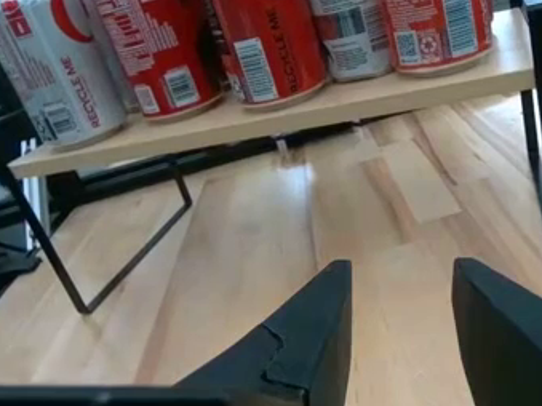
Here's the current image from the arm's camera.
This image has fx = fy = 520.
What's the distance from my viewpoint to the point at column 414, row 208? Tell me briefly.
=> The camera is separated from the point at column 414, row 208 by 466 mm.
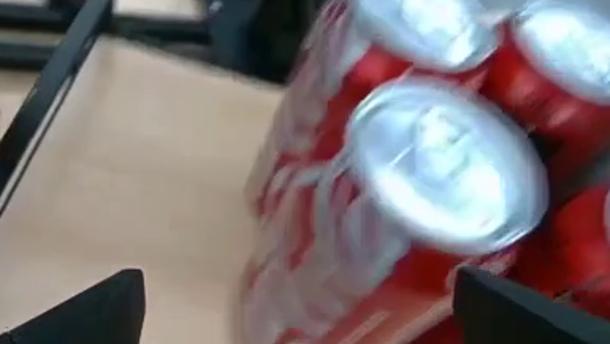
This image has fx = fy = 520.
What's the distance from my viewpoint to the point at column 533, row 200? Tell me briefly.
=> The camera is separated from the point at column 533, row 200 by 142 mm.
